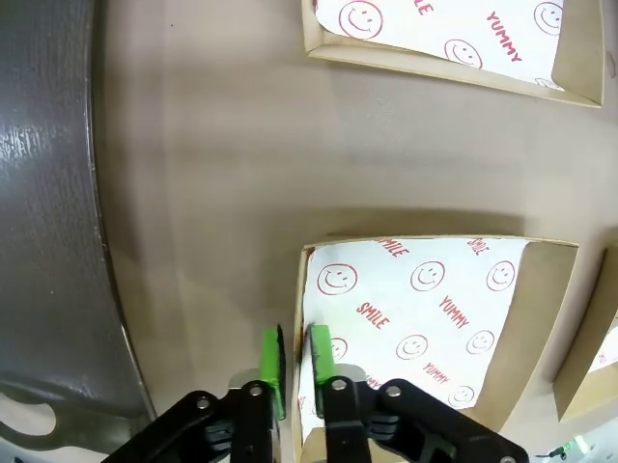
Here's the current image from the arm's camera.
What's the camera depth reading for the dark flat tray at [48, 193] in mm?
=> 132mm or so.
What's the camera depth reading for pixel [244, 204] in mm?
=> 146mm or so.
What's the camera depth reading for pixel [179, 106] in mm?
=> 130mm or so.
